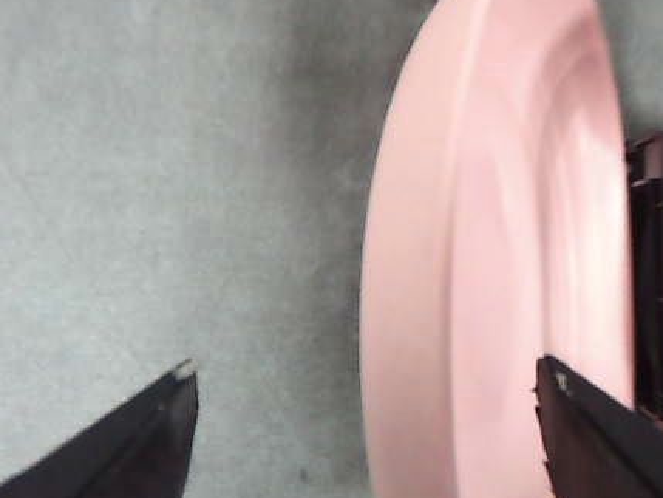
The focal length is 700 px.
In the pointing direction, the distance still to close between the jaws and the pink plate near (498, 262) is 4.4 inches.
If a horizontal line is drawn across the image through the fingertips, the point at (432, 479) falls below it.
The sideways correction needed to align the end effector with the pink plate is 1.7 inches right.
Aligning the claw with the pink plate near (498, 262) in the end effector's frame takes 1.7 inches right and 1.1 inches down.
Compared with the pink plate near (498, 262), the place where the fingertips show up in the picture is lower.
